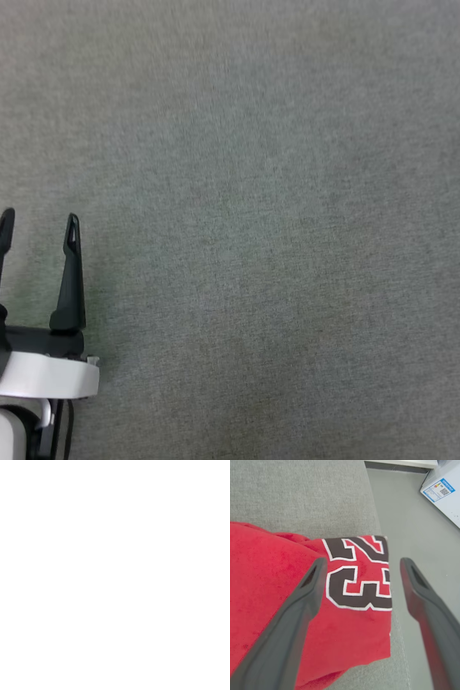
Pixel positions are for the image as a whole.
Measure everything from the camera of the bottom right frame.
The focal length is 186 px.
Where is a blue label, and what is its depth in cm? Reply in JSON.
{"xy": [439, 489], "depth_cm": 72.8}
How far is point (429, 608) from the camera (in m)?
0.07
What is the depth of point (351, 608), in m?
0.16
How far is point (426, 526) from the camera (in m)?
0.76
